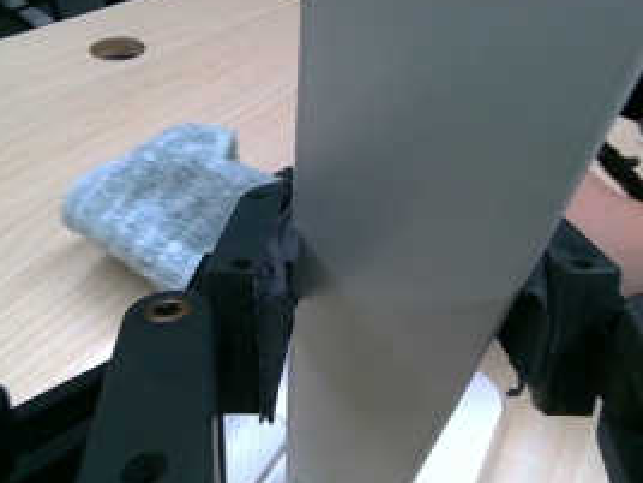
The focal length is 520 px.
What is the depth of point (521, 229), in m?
0.071
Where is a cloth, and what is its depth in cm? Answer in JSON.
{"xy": [149, 205], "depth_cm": 25.5}
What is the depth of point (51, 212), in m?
0.324
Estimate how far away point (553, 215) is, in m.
0.068
